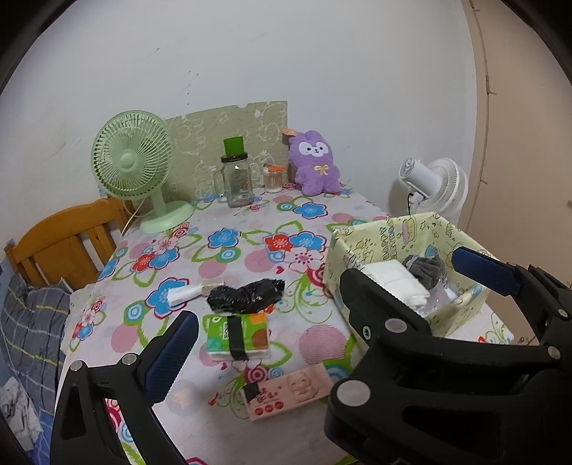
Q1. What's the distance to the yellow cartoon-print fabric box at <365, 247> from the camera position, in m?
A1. The yellow cartoon-print fabric box at <365, 247> is at a depth of 0.280 metres.

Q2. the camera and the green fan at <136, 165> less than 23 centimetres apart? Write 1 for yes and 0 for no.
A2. 0

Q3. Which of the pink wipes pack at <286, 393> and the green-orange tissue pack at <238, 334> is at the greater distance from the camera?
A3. Of the pink wipes pack at <286, 393> and the green-orange tissue pack at <238, 334>, the more remote from the camera is the green-orange tissue pack.

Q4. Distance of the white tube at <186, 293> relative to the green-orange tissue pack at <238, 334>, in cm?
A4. The estimated distance from the white tube at <186, 293> to the green-orange tissue pack at <238, 334> is 12.2 centimetres.

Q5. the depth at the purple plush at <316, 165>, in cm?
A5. Along the camera's viewing axis, the purple plush at <316, 165> is 58.8 centimetres out.

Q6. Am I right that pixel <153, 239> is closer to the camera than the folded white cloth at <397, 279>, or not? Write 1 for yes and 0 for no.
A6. 0

